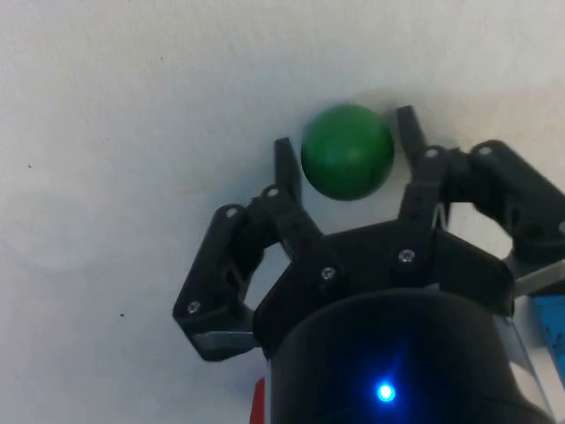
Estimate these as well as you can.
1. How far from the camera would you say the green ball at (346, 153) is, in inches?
9.3 inches
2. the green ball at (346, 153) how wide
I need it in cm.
4.3 centimetres
